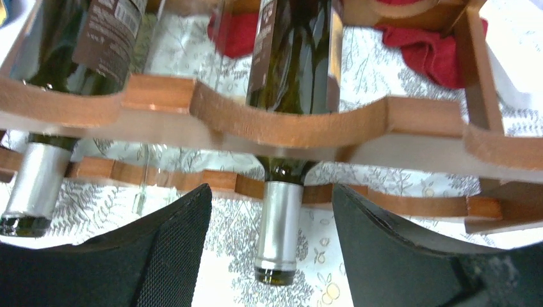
To land on the bottle at <72, 61>, should the wine rack at <186, 116> move up or down on screen? up
For the wine rack at <186, 116>, the stationary target, which direction must the bottle at <72, 61> be moved horizontally in the image? right
The bottle at <72, 61> doesn't move, so does the wine rack at <186, 116> have to travel farther from the camera or closer to the camera to get to it? farther
